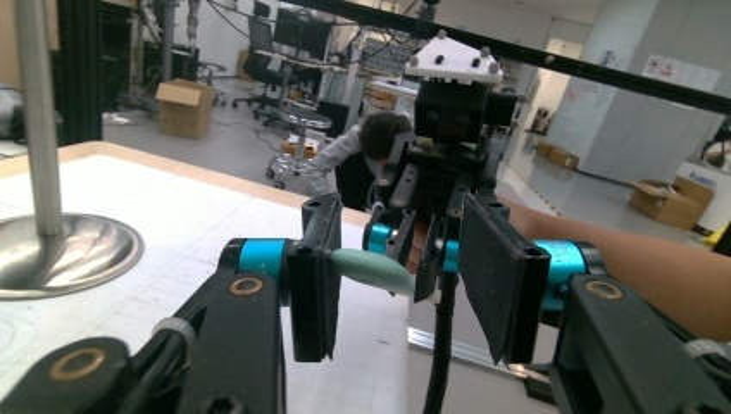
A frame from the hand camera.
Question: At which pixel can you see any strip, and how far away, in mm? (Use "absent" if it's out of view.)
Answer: (371, 268), 97 mm

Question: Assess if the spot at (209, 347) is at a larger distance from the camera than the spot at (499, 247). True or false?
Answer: false

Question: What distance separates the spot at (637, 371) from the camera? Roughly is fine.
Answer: 51 mm

